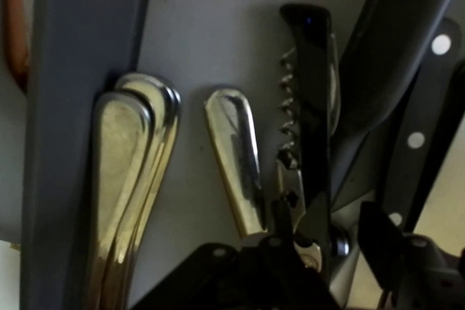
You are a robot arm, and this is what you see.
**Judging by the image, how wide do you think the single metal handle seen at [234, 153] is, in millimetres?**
roughly 18 mm

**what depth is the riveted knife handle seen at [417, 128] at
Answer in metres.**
roughly 0.161 m

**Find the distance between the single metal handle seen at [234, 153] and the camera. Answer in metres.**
roughly 0.169 m

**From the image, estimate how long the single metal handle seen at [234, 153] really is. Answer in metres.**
roughly 0.072 m

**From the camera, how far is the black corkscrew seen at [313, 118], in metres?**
roughly 0.153 m

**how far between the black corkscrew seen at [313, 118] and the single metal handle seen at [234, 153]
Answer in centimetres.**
roughly 3.9 cm

